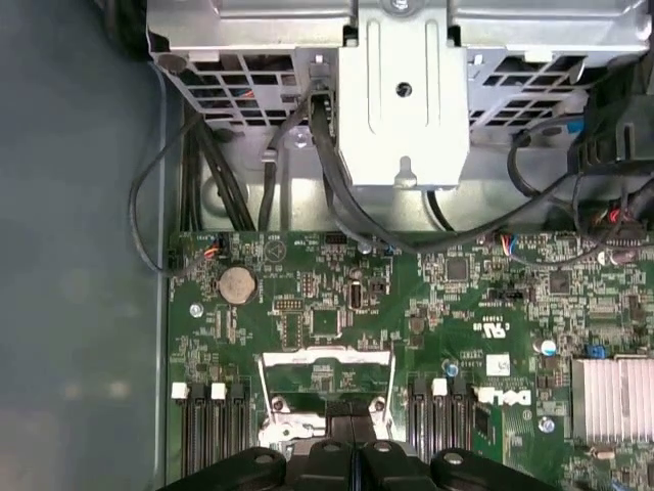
Kindly provide the distance between the perforated metal drive cage at pixel column 403, row 93 and the finned heatsink at pixel column 610, row 393. I need it in centimeters. Leave out the unit. Answer: 19.4
Kindly provide the distance between the spot at pixel column 347, row 360 and the spot at pixel column 343, row 313. I need it in centimeters. Leave out the unit. Answer: 2.6
Kindly provide the distance between the spot at pixel column 20, row 122 and the spot at pixel column 19, row 189. I need it in centimeters. Leave out the unit. Answer: 2.1
Kindly provide the distance between the spot at pixel column 438, row 476 and the spot at pixel column 329, row 35. I need it in centimeters. Leave out the unit. Answer: 15.0
